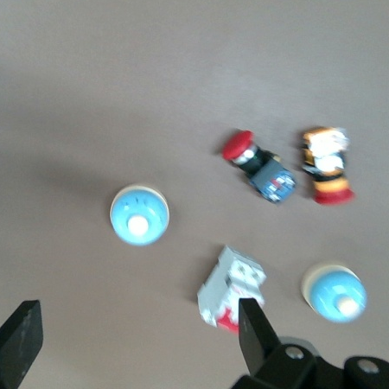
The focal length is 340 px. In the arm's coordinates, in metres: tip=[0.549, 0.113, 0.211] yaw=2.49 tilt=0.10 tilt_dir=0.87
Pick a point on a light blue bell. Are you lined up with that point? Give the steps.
Light blue bell: at (139, 215)
Where the gripper would land: (150, 206)
Error right in the image ≈ -0.010 m
Error up in the image ≈ -0.008 m
Image right, in the arm's axes = (cos(yaw), sin(yaw)) = (cos(2.49), sin(2.49)) = (-0.795, 0.606)
Image up, in the arm's axes = (-sin(yaw), cos(yaw)) = (-0.606, -0.795)
Move = error right × image right + error up × image up = -0.010 × (-0.795, 0.606) + (-0.008) × (-0.606, -0.795) = (0.013, 0.000) m
Target = tip + move = (0.549, 0.113) + (0.013, 0.000) = (0.562, 0.113) m
Distance to move = √(0.013² + 0.000²) = 0.013 m
Lined up (within 0.02 m)? 0.013 < 0.02, so yes
